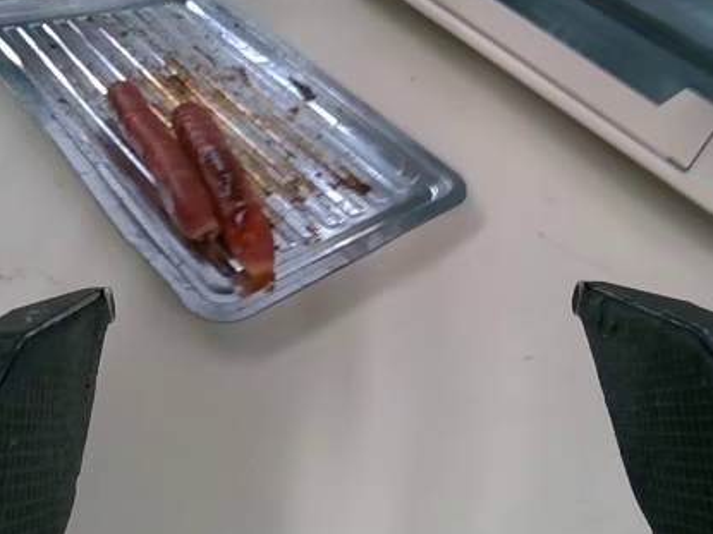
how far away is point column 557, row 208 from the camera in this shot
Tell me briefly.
I'd say 0.348 m.

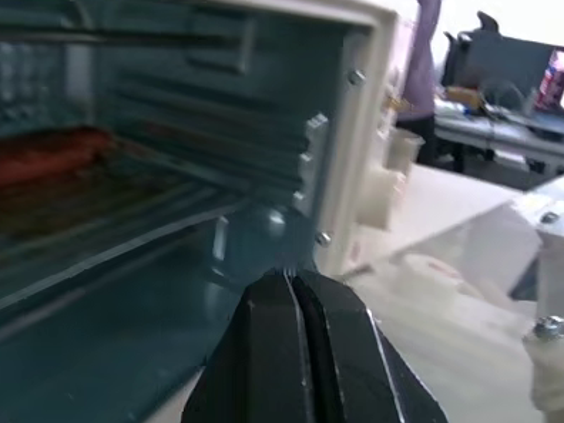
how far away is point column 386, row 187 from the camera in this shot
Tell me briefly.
I'd say 0.408 m.

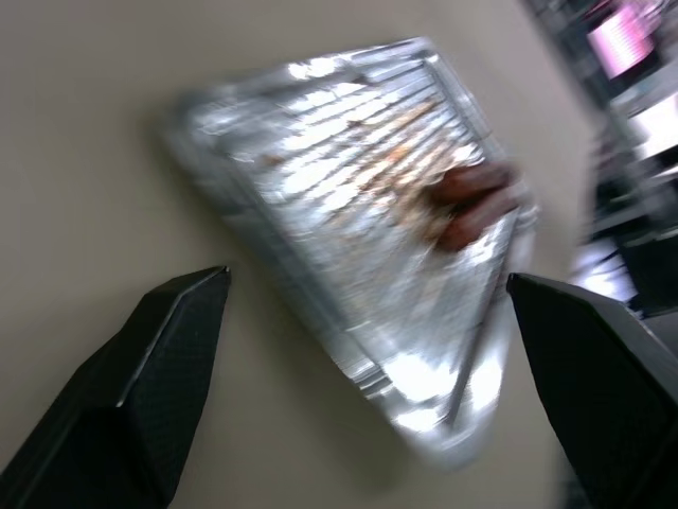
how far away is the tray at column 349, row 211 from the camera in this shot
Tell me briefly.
I'd say 0.164 m.

